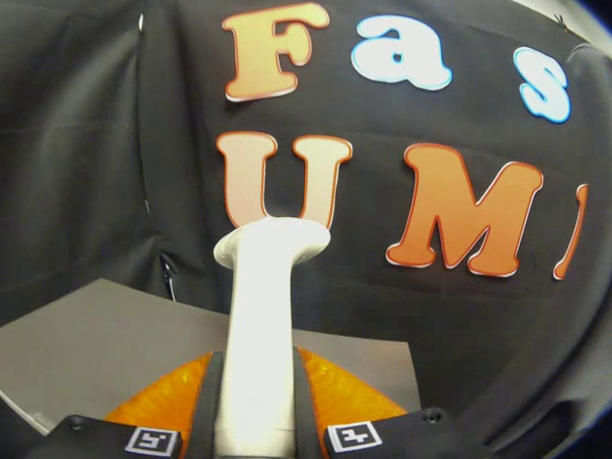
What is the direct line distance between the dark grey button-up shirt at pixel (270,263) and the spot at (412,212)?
Not in frame

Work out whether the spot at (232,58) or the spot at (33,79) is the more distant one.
The spot at (232,58)

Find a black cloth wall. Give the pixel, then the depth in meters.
(11,167), 0.376 metres

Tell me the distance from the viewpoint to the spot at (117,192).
0.697 metres

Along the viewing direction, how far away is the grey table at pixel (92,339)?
0.288 metres

